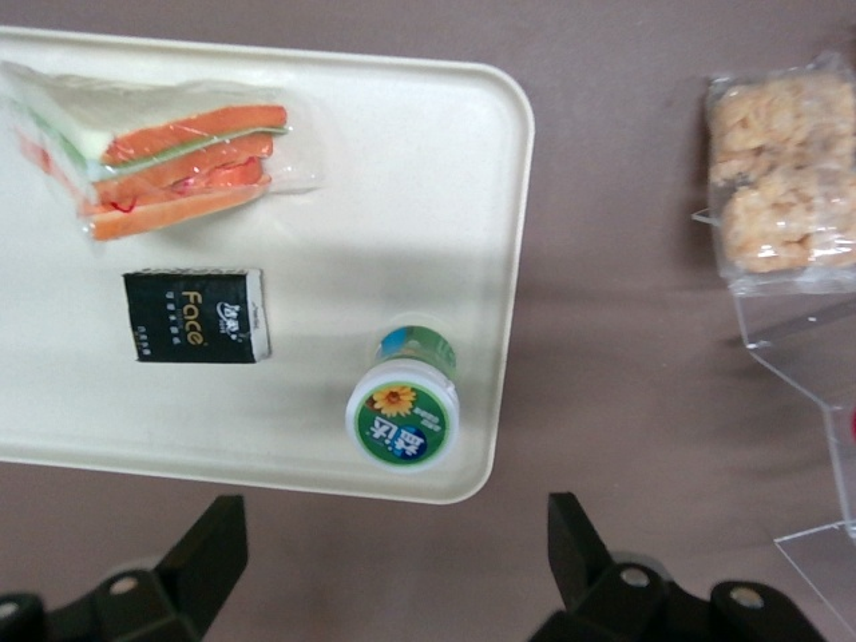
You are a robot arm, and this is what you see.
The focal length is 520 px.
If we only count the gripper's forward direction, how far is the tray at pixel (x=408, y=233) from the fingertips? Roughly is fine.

about 16 cm

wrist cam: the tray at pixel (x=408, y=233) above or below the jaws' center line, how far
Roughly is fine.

9 cm up

